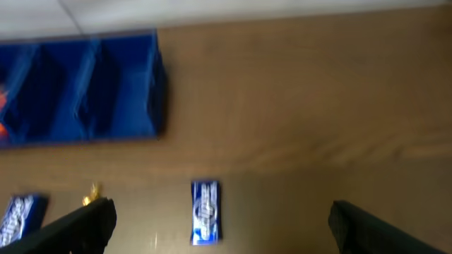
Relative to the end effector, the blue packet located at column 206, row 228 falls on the left.
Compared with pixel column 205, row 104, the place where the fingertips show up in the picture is lower.
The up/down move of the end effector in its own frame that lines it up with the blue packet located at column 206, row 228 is 17.1 cm down.
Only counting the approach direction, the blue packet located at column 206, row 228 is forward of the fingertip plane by 11.9 cm.
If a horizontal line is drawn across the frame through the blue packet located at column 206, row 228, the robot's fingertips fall above it.
